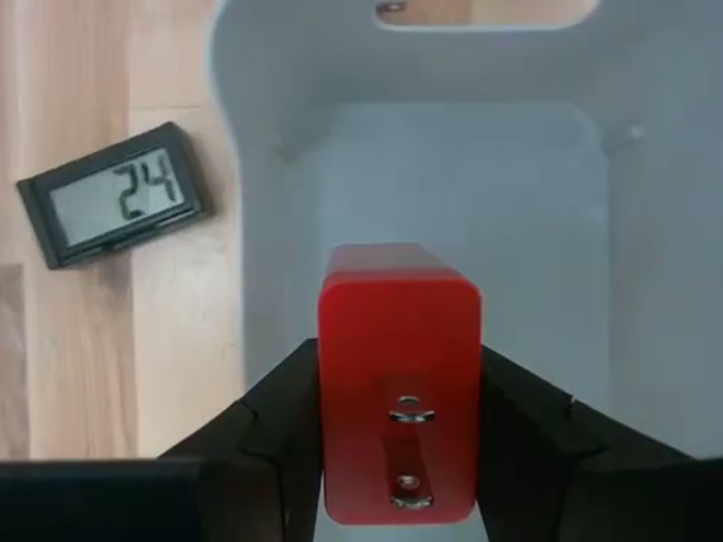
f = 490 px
Is it more than 200 mm from the camera to the red rectangular block at column 399, row 383? Answer yes or no.
No.
Distance of the red rectangular block at column 399, row 383 relative to pixel column 309, row 313? Use millimetres.
109
distance from camera to pixel column 286, row 155? Use millimetres.
190
Is the camera closer to pixel column 499, row 73 than to pixel column 137, row 285? Answer yes or no.
Yes.
What distance is pixel column 309, row 313 from the camera at? Use millimetres.
191
Pixel column 83, row 252 and pixel column 348, row 301: which one is nearer to the camera?
pixel column 348, row 301
Please compute the straight-line distance between pixel column 499, row 73 and pixel column 286, row 155. Use millimetres.
82
